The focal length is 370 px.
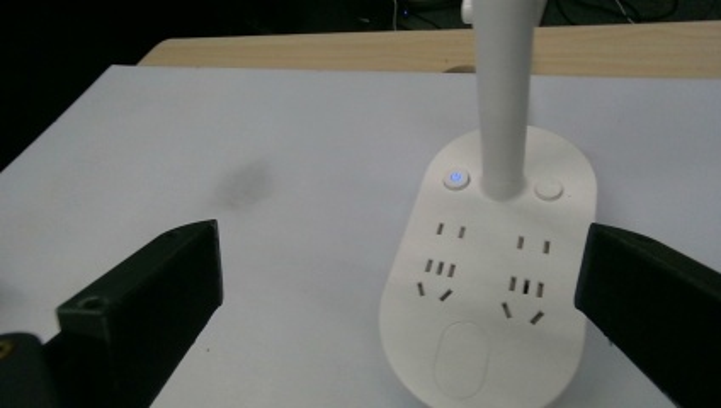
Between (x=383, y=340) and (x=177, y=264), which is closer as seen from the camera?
(x=177, y=264)

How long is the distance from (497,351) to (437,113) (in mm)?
203

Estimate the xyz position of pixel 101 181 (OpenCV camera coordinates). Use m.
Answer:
(-0.294, -0.026, 0.418)

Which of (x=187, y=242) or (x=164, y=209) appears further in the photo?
(x=164, y=209)

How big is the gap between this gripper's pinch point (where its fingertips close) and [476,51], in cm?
8.3

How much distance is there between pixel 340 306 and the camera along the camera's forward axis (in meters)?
0.24

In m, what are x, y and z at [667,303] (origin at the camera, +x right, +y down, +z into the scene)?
(0.058, 0.019, 0.069)

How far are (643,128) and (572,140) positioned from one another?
0.04m

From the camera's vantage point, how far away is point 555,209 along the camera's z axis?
0.665 feet

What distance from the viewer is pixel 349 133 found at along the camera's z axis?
1.097 ft

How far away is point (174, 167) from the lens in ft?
1.27

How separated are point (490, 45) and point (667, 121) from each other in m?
0.19

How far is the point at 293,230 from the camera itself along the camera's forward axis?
0.957 feet

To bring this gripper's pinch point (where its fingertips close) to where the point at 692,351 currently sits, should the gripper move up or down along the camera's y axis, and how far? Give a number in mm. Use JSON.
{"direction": "down", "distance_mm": 19}

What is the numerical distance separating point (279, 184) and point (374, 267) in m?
0.12

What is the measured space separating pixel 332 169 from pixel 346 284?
107mm

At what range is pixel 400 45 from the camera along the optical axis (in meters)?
0.40

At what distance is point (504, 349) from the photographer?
0.17 metres

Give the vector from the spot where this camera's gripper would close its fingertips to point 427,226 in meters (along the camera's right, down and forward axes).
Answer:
(0.032, 0.007, 0.109)

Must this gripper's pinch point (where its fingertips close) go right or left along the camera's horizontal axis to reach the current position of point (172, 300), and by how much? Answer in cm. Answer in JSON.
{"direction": "left", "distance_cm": 4.5}

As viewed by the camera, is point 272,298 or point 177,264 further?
point 272,298

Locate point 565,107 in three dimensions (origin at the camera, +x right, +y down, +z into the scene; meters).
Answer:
(0.154, -0.072, 0.275)

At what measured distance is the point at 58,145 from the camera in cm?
50.1

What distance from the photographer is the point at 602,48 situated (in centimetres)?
30.4

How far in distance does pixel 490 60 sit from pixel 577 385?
0.16 m

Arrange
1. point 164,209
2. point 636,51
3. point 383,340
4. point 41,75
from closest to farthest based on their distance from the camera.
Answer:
1. point 383,340
2. point 636,51
3. point 164,209
4. point 41,75

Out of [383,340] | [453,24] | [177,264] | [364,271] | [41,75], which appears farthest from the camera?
[453,24]
